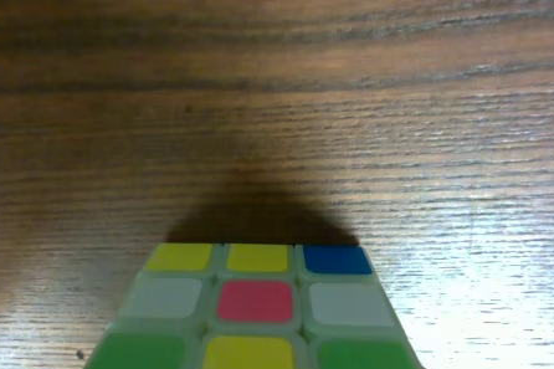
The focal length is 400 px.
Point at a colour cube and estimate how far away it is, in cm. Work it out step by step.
Location: (255, 355)
Opposite edges: (97, 345), (409, 345)
Size in the image = 409 - 97 = 312 px
True size ≈ 5.5 cm
Depth = focal length · true size / size in the image = 400 · 5.5 / 312 = 7.1 cm
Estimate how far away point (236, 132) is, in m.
0.100
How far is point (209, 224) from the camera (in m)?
0.110
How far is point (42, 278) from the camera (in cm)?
12.1
